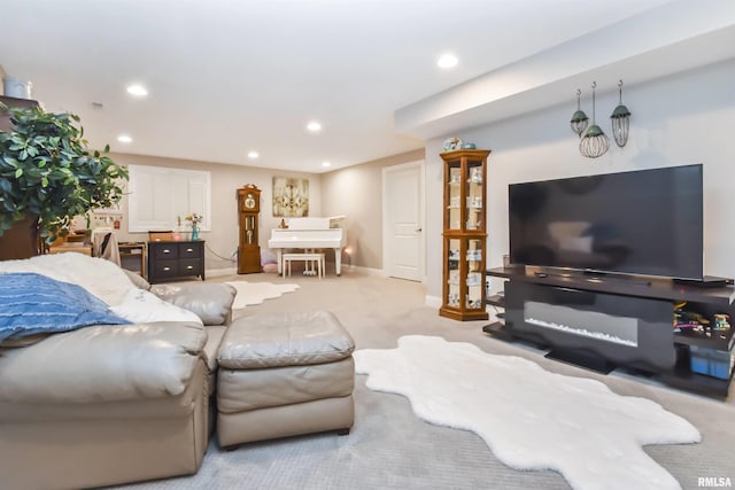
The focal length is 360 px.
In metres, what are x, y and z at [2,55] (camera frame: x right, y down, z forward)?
(-2.62, -1.36, 2.55)

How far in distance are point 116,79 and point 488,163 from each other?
3.49 metres

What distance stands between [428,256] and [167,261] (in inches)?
174

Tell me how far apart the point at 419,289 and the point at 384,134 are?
231cm

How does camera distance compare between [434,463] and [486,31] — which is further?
[486,31]

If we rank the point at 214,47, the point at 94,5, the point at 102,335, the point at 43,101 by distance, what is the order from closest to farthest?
the point at 102,335
the point at 94,5
the point at 214,47
the point at 43,101

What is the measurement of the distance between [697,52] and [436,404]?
2.62 meters

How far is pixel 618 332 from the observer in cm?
241

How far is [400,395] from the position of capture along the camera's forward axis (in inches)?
80.9

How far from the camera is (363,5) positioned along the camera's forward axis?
2.06 metres

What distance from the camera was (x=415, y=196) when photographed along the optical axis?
5.99m

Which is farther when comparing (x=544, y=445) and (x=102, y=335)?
(x=544, y=445)

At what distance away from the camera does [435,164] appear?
4.21m

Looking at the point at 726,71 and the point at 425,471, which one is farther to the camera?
the point at 726,71

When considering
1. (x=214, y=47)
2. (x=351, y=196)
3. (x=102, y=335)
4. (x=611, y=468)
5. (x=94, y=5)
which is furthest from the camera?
(x=351, y=196)

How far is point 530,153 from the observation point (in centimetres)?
332

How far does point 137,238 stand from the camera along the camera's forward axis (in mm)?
6137

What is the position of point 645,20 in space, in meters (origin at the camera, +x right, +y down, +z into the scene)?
(1.68, -1.36, 2.14)

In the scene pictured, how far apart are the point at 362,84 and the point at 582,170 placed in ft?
6.63

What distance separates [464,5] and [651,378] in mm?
2589

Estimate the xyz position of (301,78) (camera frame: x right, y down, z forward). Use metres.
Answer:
(-0.56, -1.41, 3.02)

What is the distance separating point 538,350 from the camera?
9.18ft

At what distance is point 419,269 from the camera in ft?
19.7
